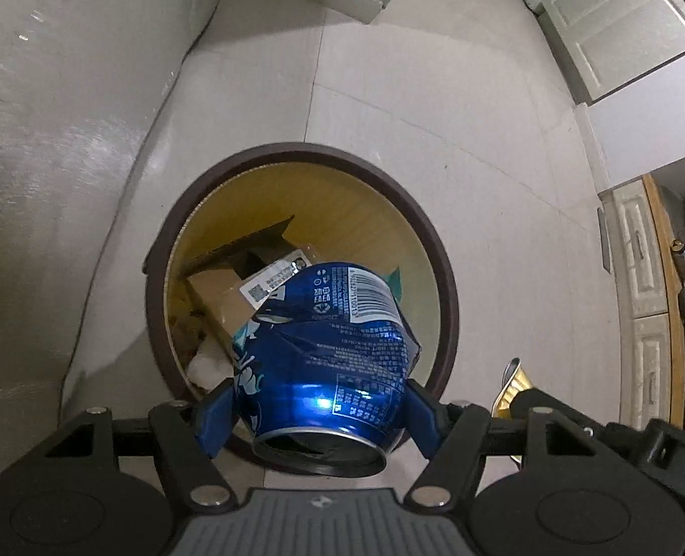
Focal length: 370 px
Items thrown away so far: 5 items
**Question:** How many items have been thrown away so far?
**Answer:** 5 items

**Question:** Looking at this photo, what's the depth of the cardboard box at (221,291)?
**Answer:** 0.319 m

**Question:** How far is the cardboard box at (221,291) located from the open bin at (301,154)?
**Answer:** 0.137 m

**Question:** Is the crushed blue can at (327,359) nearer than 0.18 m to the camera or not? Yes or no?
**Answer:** yes

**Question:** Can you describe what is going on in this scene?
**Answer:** A black gripper is holding a crumpled blue drink can above an open round bin with a dark rim. The bin has some rubbish in it, including cardboard packaging. It stands on a pale tiled floor, with light-coloured cabinets off to the right.

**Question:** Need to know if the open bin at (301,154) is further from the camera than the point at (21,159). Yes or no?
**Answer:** yes

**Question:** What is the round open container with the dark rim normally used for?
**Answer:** It is normally used for holding rubbish.

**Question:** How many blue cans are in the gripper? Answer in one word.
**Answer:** One

